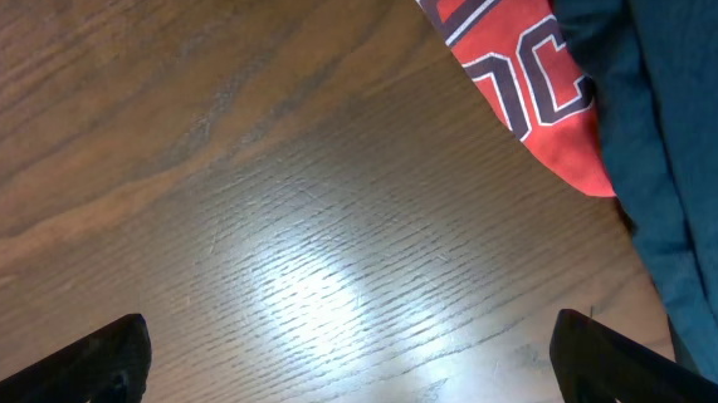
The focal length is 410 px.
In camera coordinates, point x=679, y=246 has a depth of 21.1 cm.
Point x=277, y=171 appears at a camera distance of 21.1 cm.
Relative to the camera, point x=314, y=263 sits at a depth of 22.9 cm.
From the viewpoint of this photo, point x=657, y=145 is 18.1 cm away.
